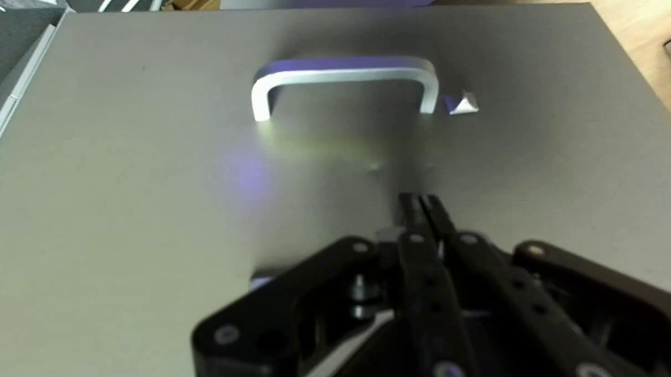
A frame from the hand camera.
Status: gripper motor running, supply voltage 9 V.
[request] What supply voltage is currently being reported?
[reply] The reported supply voltage is 9 V.
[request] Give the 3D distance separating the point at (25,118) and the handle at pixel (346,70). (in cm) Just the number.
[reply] 18.9
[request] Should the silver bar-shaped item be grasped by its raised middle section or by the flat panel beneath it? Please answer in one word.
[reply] Middle
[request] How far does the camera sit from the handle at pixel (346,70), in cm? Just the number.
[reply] 20.4
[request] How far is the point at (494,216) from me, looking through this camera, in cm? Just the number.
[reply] 19.7
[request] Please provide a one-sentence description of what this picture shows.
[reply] A black robotic gripper is positioned over a smooth grey panel that bears a silver bar-shaped handle and a small, shiny, pointed piece beside it.
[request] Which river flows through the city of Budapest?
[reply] The Danube
